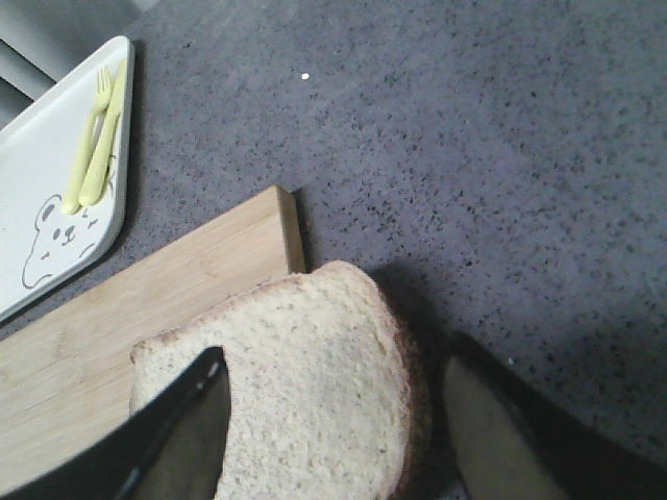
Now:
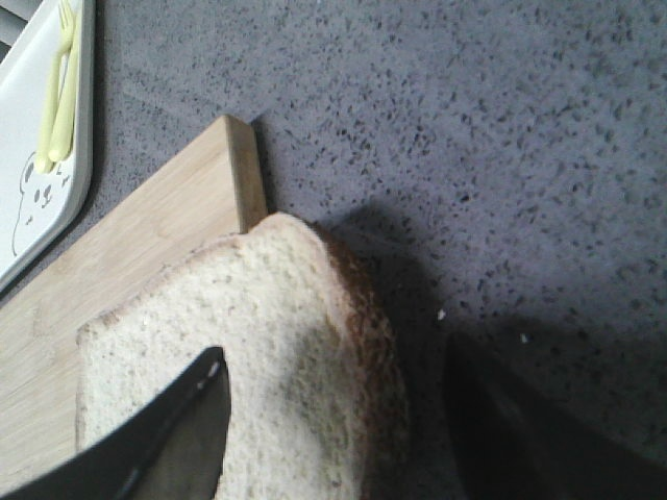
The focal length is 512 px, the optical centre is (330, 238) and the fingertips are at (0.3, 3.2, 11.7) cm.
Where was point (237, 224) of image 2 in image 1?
[286, 269]
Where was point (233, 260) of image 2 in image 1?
[296, 293]
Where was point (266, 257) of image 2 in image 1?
[325, 291]
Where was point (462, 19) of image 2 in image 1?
[468, 142]
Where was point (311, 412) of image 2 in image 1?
[364, 401]
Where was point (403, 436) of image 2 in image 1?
[429, 421]
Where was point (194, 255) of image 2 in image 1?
[260, 288]
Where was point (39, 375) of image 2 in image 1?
[62, 392]
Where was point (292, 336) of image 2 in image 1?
[347, 348]
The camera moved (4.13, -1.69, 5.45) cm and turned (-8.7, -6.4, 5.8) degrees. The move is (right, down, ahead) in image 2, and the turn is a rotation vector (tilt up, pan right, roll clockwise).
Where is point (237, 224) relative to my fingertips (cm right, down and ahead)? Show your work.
Same point in image 1: (286, 269)
Lens distortion: small
Corrected for the turn = (286, 269) rotated by (8.7, 6.4, -5.8) degrees = (343, 193)
Parallax in x = 343 - 237 = 106 px
Pixels from centre = 343 - 330 = 13 px
Depth = (focal length · move right - pixels from centre · move ahead) / parallax = (512 · 4.13 - 13 · 5.45) / 106 = (2114.56 - 70.85) / 106 = 2043.71 / 106 = 19.3 cm
Right of the camera = (x - centre x) · depth / focal length = (237 - 330) · 19.3 / 512 = -3.5 cm
Down from the camera = (y - centre y) · depth / focal length = (224 - 238) · 19.3 / 512 = -0.5 cm
From the fingertips = (right, down, depth) - fingertips = (-3.5, -0.5, 19.3) - (0.3, 3.2, 11.7) = (-3.8, -3.7, 7.6) cm
Between the fingers? no
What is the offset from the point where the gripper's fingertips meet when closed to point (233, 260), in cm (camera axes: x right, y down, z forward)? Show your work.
Same point in image 1: (296, 293)
Lens distortion: small
Corrected for the turn = (296, 293) rotated by (8.7, 6.4, -5.8) degrees = (355, 215)
Parallax in x = 355 - 233 = 122 px
Pixels from centre = 355 - 330 = 25 px
Depth = (focal length · move right - pixels from centre · move ahead) / parallax = (512 · 4.13 - 25 · 5.45) / 122 = (2114.56 - 136.25) / 122 = 1978.31 / 122 = 16.2 cm
Right of the camera = (x - centre x) · depth / focal length = (233 - 330) · 16.2 / 512 = -3.1 cm
Down from the camera = (y - centre y) · depth / focal length = (260 - 238) · 16.2 / 512 = 0.7 cm
From the fingertips = (right, down, depth) - fingertips = (-3.1, 0.7, 16.2) - (0.3, 3.2, 11.7) = (-3.4, -2.5, 4.5) cm
Between the fingers? no
